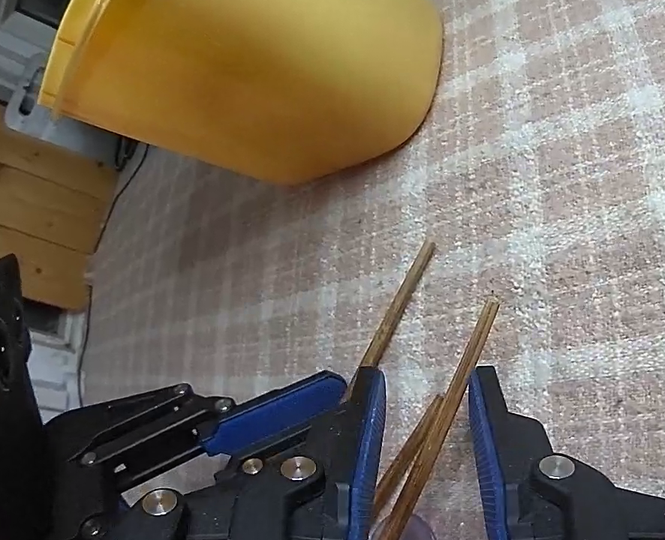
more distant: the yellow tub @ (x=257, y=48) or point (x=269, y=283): point (x=269, y=283)
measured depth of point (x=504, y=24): 0.165m
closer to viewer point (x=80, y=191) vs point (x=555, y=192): point (x=555, y=192)
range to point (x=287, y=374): 0.215m
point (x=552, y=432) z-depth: 0.115m
